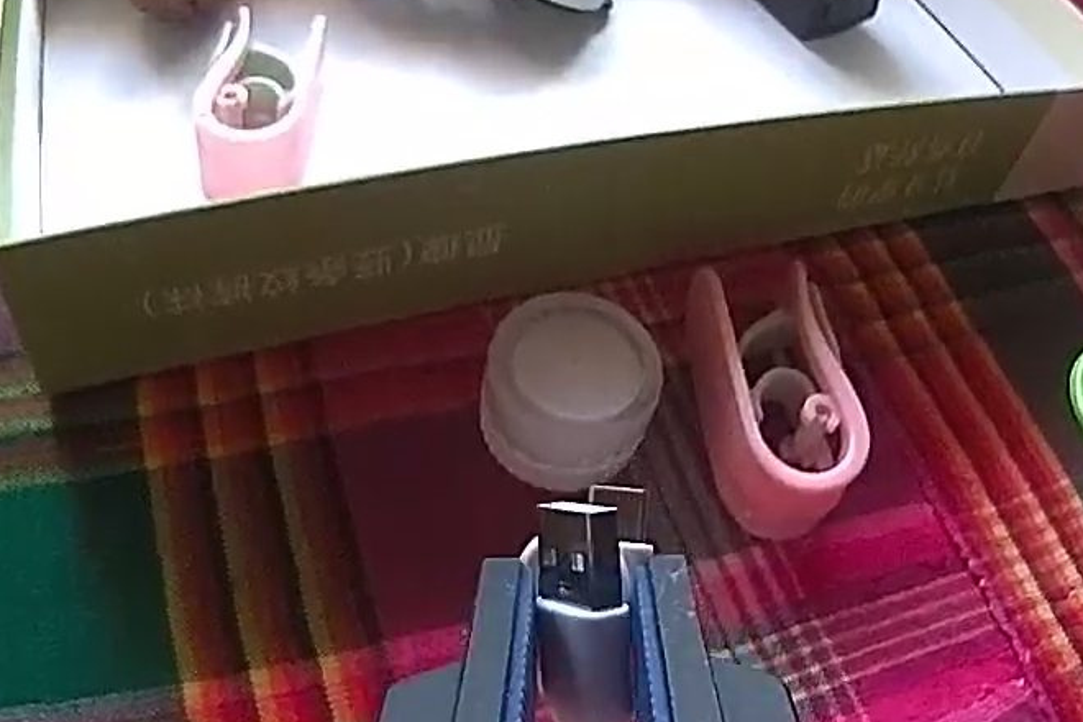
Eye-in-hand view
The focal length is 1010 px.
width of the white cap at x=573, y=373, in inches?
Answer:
1.0 in
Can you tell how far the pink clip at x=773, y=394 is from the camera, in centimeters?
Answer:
16.7 cm
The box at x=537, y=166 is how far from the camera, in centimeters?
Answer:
15.5 cm
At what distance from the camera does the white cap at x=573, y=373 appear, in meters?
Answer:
0.154 m
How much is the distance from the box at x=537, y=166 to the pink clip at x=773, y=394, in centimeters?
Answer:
5.4 cm
